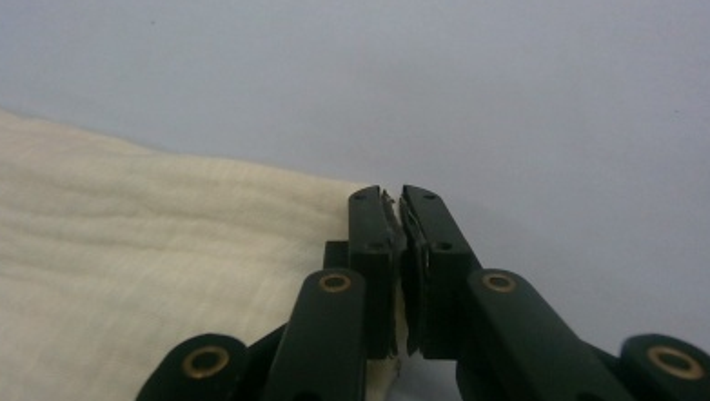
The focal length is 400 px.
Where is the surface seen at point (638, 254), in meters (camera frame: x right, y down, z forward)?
(0.082, 0.016, 0.113)

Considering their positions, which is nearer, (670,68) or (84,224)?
(84,224)

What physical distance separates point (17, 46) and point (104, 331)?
167 mm

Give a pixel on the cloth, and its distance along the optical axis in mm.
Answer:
(137, 260), 110 mm

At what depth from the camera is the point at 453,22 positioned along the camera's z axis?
0.164 m

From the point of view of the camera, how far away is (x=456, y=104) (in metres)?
0.144

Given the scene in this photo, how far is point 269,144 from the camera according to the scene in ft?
0.474

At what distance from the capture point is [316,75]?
0.158m

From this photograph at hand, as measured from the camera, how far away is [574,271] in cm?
11.3

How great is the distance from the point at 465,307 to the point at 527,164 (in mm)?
76

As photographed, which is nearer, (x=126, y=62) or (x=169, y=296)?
(x=169, y=296)

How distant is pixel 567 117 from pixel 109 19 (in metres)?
0.206

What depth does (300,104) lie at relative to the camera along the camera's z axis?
0.152 meters

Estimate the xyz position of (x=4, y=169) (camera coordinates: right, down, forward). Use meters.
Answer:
(-0.131, -0.012, 0.147)

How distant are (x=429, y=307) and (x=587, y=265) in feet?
0.208

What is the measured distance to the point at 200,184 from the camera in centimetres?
12.1

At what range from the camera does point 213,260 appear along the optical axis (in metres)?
0.111

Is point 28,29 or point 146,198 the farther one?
point 28,29
